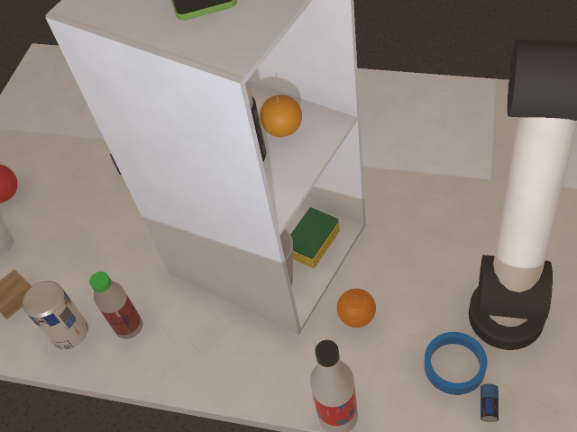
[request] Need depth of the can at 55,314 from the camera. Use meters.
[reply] 1.14 m
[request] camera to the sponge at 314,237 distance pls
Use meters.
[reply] 1.25 m
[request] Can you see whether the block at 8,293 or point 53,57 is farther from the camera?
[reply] point 53,57
